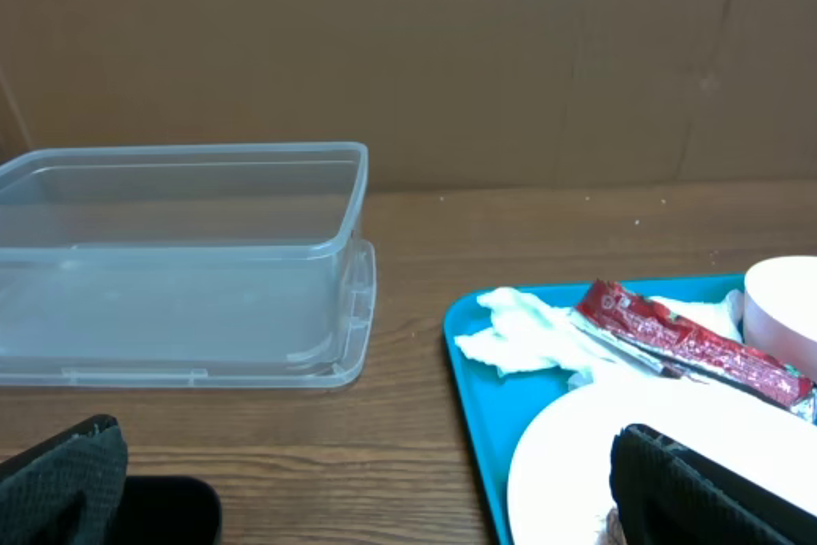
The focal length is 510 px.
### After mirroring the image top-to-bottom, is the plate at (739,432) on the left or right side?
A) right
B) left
A

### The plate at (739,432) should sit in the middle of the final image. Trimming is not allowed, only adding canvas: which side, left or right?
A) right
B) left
A

